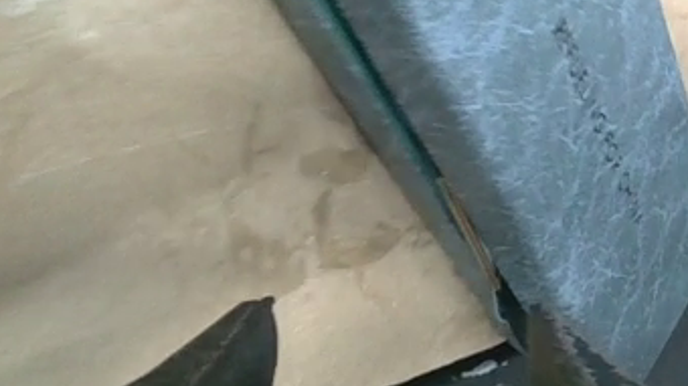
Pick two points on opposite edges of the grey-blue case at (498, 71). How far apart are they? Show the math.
Actual span ~ 7.5 cm
Edge pixels: (353, 115), (663, 23)
Span in the image = sqrt((663 - 353)**2 + (115 - 23)**2) = 323 px
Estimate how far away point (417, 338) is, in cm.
23.5
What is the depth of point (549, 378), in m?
0.12
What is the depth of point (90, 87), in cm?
15.2
